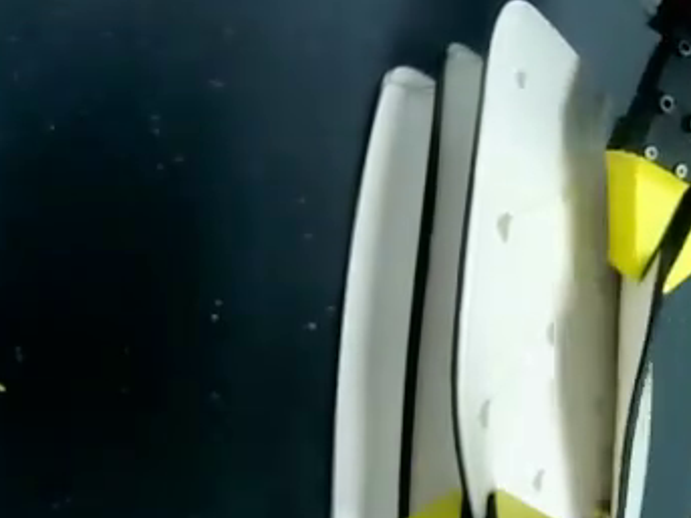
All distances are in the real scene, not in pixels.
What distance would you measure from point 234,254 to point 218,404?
0.041 m

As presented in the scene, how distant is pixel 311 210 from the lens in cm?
13.4

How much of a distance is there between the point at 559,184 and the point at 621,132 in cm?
2.8

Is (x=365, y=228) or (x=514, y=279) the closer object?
(x=514, y=279)

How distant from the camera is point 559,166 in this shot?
0.391ft

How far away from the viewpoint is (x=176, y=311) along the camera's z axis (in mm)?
109

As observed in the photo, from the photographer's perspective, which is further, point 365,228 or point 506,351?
point 365,228

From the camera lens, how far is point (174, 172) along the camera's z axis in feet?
0.374

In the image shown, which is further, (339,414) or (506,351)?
(339,414)

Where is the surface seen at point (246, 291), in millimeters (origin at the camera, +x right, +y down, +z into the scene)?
(-28, 8, 120)

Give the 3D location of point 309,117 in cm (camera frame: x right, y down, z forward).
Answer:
(-1.4, -4.7, 13.8)

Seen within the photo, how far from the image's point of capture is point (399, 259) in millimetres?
139

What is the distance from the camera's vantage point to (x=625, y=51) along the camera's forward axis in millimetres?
320

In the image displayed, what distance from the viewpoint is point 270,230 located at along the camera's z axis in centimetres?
12.6

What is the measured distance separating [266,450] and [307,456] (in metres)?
0.013

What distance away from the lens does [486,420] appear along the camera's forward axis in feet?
0.301

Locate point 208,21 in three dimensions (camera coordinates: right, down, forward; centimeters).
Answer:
(-5.2, -8.0, 12.4)

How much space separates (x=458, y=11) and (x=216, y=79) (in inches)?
5.20

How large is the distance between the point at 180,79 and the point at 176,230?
1.85 inches

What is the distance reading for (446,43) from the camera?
7.07 inches

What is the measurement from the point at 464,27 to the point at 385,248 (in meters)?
0.131
